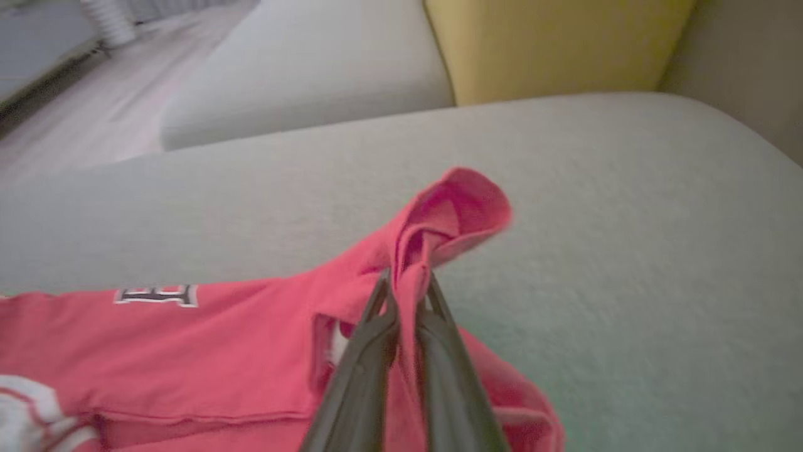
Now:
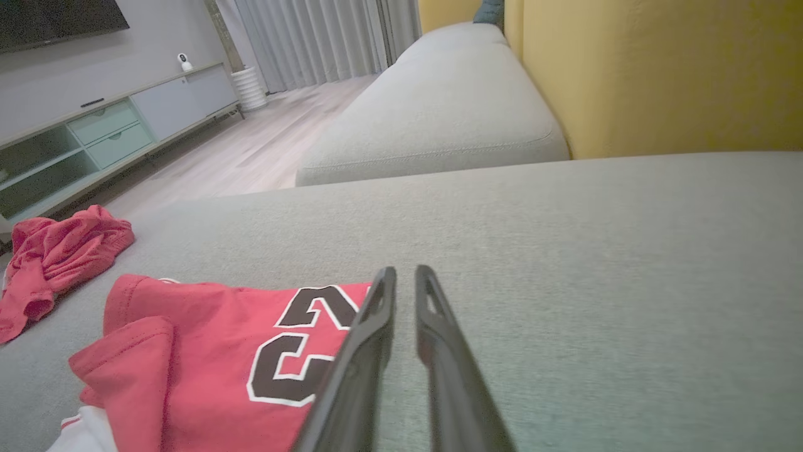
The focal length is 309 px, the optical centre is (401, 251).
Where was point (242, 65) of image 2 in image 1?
out of view
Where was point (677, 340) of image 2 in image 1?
[478, 297]
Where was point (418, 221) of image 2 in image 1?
[269, 194]
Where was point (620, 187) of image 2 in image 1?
[468, 142]
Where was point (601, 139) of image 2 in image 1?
[473, 82]
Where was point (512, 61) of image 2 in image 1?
out of view
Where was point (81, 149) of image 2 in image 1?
out of view
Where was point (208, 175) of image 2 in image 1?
[73, 135]
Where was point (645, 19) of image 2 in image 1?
out of view
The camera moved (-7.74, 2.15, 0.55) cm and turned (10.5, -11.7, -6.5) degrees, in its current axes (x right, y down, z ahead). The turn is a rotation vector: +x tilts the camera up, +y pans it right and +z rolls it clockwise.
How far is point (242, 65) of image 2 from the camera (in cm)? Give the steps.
Match in image 1: out of view, so can't triangulate
Depth ≈ 308.7 cm
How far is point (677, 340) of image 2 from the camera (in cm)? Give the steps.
Match in image 1: (478, 297)
Lens distortion: too large to triangulate
Depth ≈ 17.5 cm
